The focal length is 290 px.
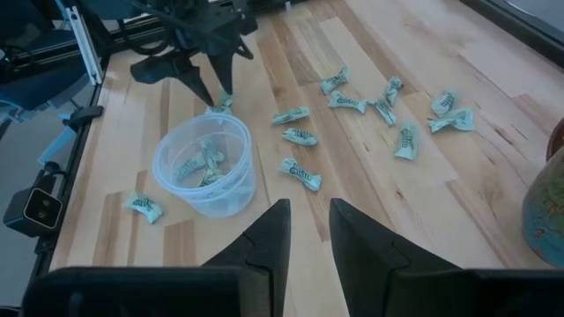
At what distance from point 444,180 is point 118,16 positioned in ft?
1.286

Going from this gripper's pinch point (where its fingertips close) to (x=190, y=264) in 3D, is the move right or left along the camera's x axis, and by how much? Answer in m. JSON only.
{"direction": "left", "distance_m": 0.111}

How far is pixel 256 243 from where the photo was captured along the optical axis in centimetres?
6.9

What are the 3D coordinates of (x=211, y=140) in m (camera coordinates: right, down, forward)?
(-0.085, -0.024, 0.346)

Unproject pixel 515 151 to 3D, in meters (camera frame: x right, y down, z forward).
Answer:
(0.277, -0.011, 0.336)

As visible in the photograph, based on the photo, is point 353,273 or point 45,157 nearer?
point 353,273

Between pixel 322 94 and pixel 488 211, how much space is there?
267 millimetres

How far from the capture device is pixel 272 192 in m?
0.355

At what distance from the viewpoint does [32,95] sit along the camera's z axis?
4.019 feet

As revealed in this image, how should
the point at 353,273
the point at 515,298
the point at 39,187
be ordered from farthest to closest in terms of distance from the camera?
the point at 39,187 → the point at 353,273 → the point at 515,298

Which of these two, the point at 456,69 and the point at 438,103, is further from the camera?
the point at 456,69

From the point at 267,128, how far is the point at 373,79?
0.610 feet

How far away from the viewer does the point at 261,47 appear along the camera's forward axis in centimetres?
56.0

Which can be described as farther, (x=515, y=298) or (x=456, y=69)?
(x=456, y=69)

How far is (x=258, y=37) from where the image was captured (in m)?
0.587

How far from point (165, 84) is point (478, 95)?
517 millimetres

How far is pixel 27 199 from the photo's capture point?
0.341 meters

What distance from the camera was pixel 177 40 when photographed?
1.181 feet

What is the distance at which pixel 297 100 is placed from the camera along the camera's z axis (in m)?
0.449

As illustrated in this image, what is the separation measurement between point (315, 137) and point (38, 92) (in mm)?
1420

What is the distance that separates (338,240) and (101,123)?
0.530 meters

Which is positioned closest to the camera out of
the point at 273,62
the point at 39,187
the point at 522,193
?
the point at 522,193

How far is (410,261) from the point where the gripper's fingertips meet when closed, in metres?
0.051

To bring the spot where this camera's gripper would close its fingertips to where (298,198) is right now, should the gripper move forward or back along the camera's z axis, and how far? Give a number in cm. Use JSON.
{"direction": "forward", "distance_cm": 23.5}

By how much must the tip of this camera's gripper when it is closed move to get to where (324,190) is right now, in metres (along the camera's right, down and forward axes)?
(0.041, 0.018, 0.236)

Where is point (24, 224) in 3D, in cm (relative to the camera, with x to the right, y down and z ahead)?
(-30.2, 7.5, 33.3)

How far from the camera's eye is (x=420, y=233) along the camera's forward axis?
0.971 ft
